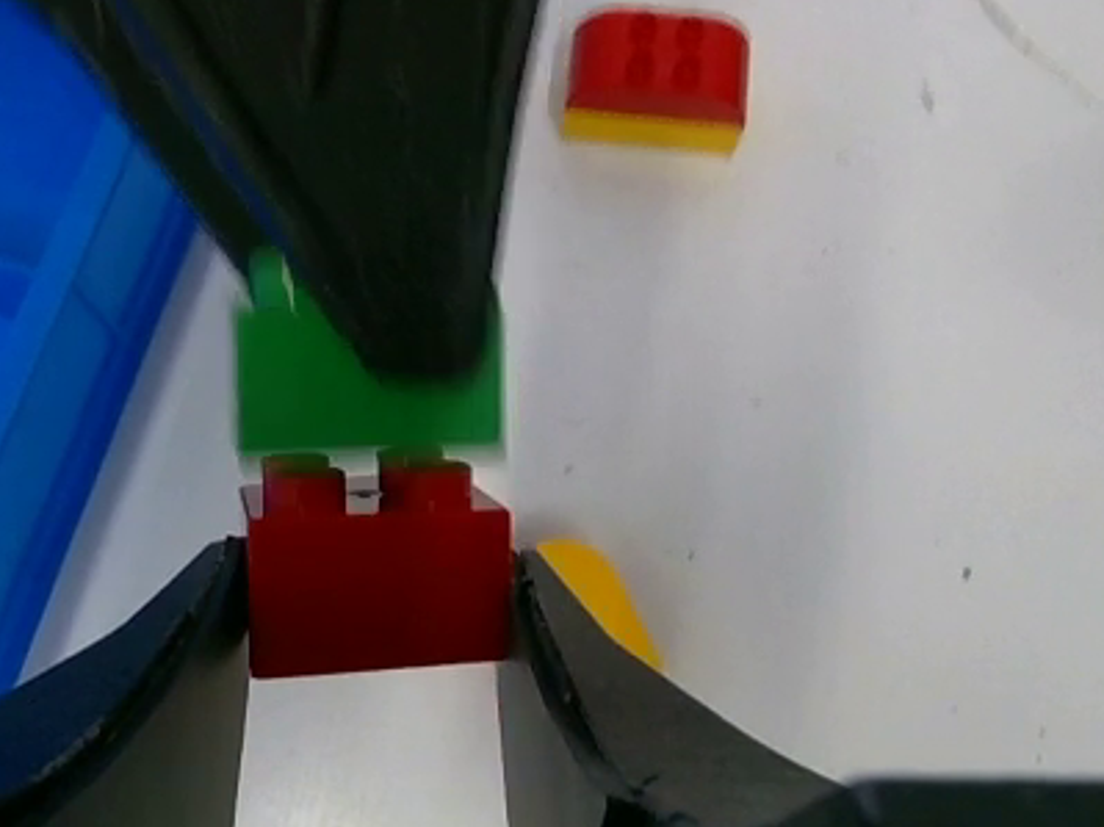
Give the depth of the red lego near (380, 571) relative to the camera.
Approx. 128 millimeters.
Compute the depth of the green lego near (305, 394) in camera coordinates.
Approx. 124 millimeters.
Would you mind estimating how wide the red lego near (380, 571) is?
Approx. 31 millimeters.
